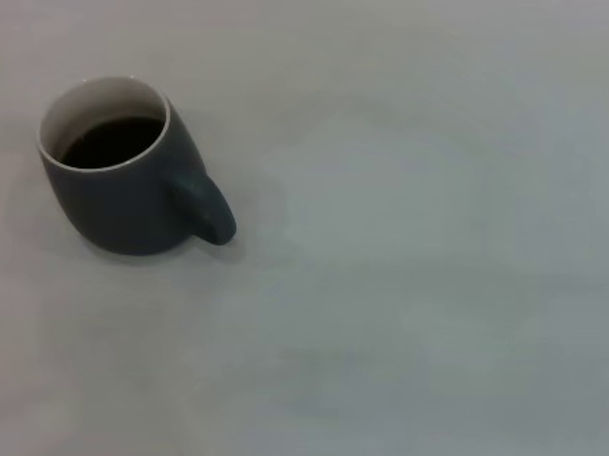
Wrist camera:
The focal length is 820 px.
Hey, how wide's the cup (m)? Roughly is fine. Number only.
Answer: 0.10
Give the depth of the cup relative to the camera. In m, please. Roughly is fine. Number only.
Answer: 0.52
